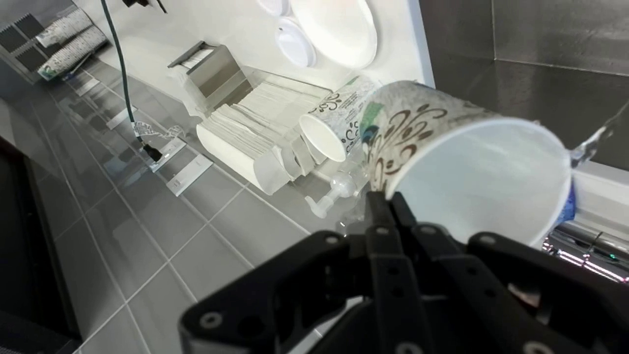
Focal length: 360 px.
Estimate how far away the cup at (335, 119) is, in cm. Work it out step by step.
Physical size ≈ 12.4 cm
Edge pixels: (315, 147), (367, 77)
Apparent size = sqrt((367 - 315)^2 + (147 - 77)^2) = 87 px
Distance from the camera = focal length * physical size / apparent size = 360 * 12.4 / 87 = 51.3 cm
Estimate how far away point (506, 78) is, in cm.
53.1
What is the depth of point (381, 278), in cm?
9.4
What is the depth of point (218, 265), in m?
0.634
